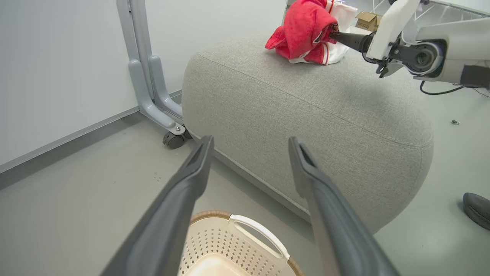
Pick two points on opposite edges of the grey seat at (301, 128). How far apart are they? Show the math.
True size ≈ 52.6 cm
Edge pixels: (182, 100), (431, 159)
Size in pixels = √((431 − 182)² + (159 − 100)²) = 256 px
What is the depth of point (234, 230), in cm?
33.8
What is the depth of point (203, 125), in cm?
48.3
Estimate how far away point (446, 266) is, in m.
0.45
